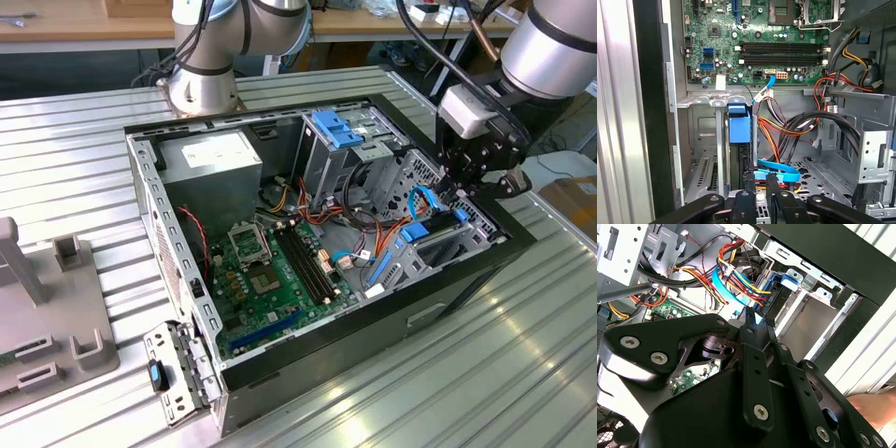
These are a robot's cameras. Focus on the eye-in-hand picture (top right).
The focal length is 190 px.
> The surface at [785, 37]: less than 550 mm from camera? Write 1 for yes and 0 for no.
1
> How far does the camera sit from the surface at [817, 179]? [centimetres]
30.3 cm
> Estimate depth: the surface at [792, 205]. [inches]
4.0 in
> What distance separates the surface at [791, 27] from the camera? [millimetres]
322 mm
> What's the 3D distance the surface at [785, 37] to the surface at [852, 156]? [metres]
0.223 m
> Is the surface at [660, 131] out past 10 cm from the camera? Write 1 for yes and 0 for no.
1
